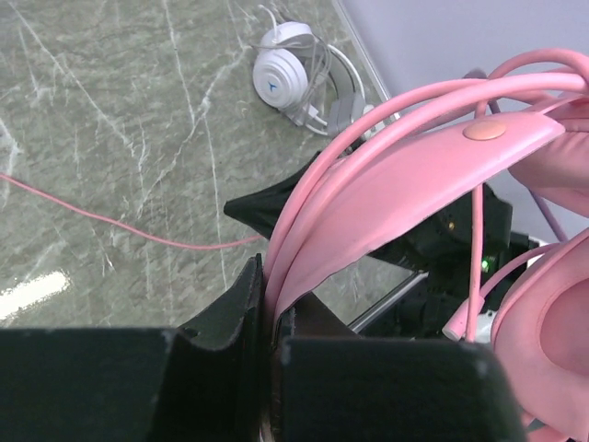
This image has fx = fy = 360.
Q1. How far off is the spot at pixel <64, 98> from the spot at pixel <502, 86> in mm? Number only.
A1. 550

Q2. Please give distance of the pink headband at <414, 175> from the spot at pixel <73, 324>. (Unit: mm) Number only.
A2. 476

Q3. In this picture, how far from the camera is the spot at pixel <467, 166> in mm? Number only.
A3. 89

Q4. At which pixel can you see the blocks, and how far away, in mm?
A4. blocks not visible

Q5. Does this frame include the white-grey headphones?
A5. yes

